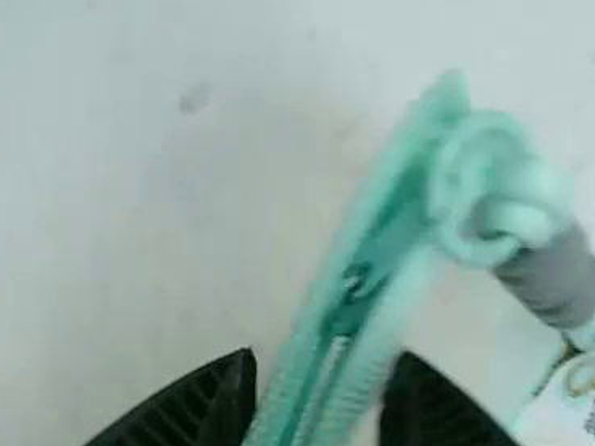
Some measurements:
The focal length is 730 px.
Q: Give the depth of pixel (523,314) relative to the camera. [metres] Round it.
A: That's 0.30 m.
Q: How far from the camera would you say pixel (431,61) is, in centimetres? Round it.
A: Close to 34 cm.
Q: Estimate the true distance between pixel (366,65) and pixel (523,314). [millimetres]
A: Somewhere around 141 mm.
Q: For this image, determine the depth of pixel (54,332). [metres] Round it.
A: It's about 0.38 m away.
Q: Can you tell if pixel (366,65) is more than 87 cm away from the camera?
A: no
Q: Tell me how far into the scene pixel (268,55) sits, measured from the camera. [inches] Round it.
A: 15 in, roughly.
